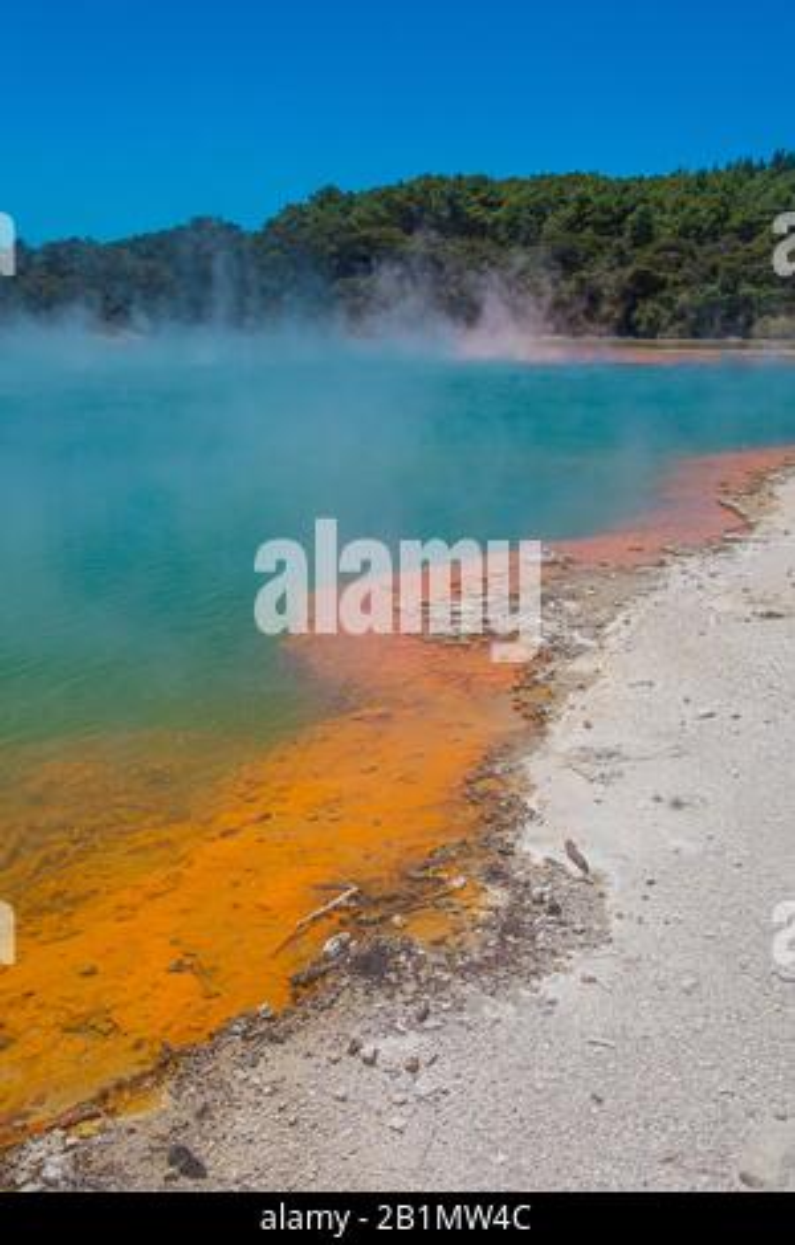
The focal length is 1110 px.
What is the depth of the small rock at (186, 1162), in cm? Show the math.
Endpoints: (170, 1145), (204, 1179)
True size ≈ 20.3 cm
Size in pixels = sqrt((204 - 170)^2 + (1179 - 1145)^2) = 48 px
Depth = focal length * true size / size in pixels = 1110 * 20.3 / 48 = 469.4 cm
